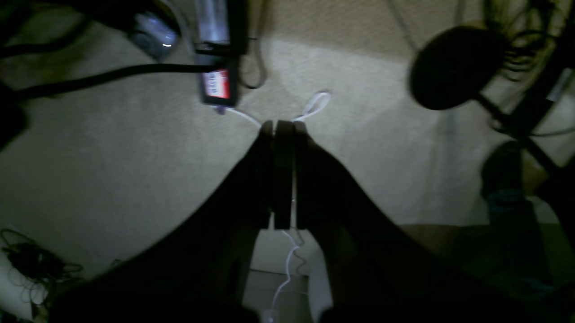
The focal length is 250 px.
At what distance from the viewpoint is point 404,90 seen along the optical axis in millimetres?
366

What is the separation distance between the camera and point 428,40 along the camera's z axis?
32.2cm

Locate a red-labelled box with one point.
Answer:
(217, 84)
